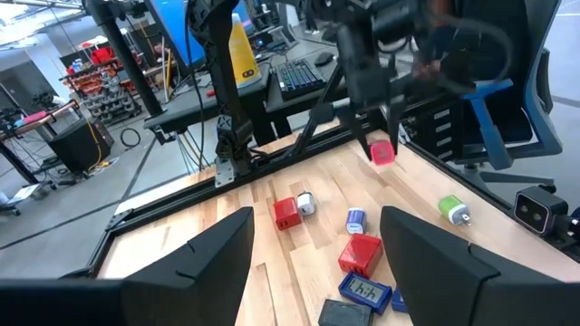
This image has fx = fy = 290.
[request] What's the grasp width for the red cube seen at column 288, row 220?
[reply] 4.3 cm
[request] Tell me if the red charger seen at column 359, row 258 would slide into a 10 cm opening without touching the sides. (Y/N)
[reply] Y
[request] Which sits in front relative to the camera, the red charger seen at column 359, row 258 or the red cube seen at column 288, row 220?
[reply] the red charger
